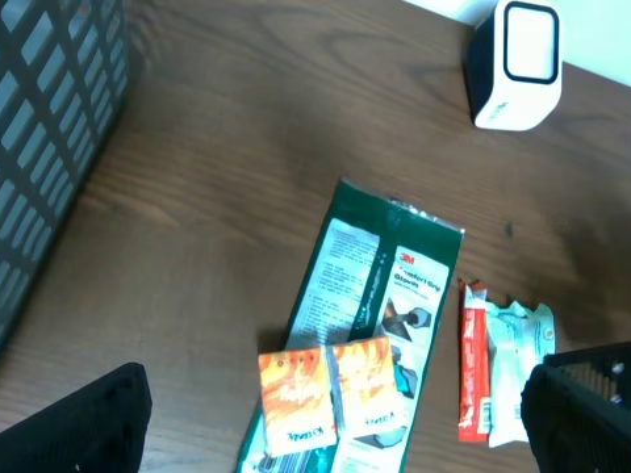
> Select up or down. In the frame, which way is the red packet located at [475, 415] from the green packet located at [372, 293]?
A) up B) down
B)
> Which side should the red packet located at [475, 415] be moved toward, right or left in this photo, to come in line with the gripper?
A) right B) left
B)
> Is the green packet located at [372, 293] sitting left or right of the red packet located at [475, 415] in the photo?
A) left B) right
A)
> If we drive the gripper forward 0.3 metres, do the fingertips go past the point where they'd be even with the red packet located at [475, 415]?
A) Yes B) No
A)
